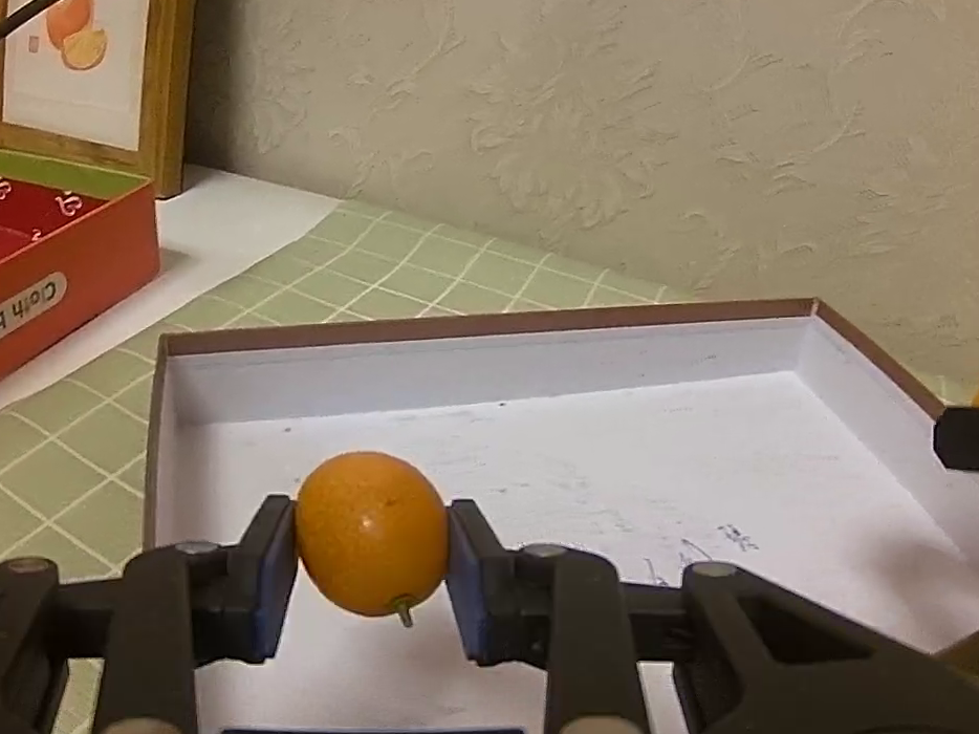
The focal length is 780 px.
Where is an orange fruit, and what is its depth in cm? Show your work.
Pixel: (372, 544)
Edges: (367, 616), (375, 452)
Size in the image = √((375 − 367)² + (616 − 452)²) = 164 px
Real size ≈ 3.2 cm
Depth = focal length × real size / size in the image = 780 × 3.2 / 164 = 15.2 cm
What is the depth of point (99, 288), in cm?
40.7
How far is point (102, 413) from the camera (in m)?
0.338
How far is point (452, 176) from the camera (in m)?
0.540
